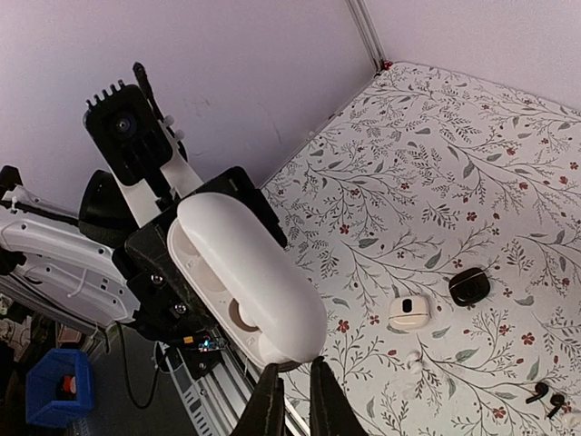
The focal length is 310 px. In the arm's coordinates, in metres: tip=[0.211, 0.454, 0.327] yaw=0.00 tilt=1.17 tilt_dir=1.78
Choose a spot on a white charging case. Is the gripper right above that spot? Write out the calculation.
White charging case: pixel (408, 311)
Going straight down, the gripper lands at: (295, 374)
Gap right in the image ≈ 0.014 m
Gap up in the image ≈ 0.113 m
Image right, in the arm's axes = (cos(yaw), sin(yaw)) = (cos(0.00), sin(0.00)) = (1.000, 0.000)
Image up, in the arm's axes = (-sin(yaw), cos(yaw)) = (0.000, 1.000)
Move = gap right × image right + gap up × image up = 0.014 × (1.000, 0.000) + 0.113 × (0.000, 1.000) = (0.014, 0.113) m
Target = tip + move = (0.211, 0.454) + (0.014, 0.113) = (0.225, 0.567) m
Distance to move = √(0.014² + 0.113²) = 0.114 m
Lined up (within 0.02 m)? 0.114 ≥ 0.02, so no
